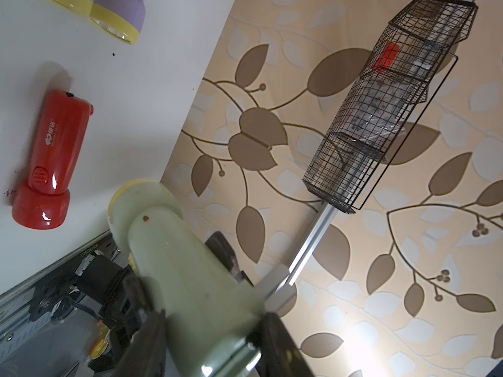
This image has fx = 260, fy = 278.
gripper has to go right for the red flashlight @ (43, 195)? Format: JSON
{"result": false}
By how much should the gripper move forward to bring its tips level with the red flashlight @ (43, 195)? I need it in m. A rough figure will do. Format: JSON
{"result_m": 0.15}
